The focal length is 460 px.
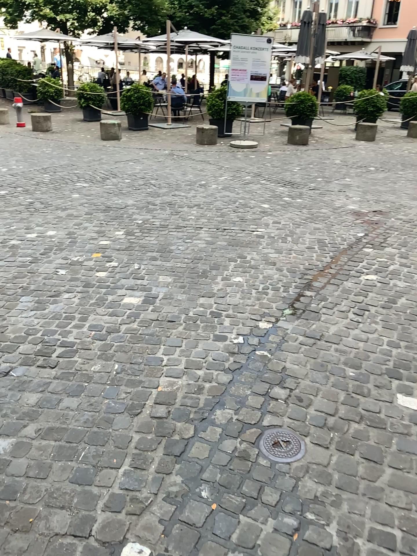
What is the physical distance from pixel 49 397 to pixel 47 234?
2.73m

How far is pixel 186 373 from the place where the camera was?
2523 millimetres

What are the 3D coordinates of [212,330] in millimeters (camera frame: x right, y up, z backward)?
(33, -373, -2963)

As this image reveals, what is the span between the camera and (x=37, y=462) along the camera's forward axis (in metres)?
1.88

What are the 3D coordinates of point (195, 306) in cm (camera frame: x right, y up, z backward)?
(-9, -24, -327)

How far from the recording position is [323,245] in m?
4.48

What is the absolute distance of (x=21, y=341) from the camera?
2.81 m

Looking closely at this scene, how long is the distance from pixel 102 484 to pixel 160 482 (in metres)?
0.23

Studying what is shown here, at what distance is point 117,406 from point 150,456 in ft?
1.24

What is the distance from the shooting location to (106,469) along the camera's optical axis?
1.87 meters

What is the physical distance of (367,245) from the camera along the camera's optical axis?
448 cm

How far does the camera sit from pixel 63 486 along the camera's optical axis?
178cm

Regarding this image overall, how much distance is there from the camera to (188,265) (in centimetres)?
399

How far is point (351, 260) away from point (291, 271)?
2.11 feet

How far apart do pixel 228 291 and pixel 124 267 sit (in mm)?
972

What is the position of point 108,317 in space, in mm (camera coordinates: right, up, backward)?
(-662, -302, -3088)

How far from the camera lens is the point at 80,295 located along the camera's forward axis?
340 centimetres
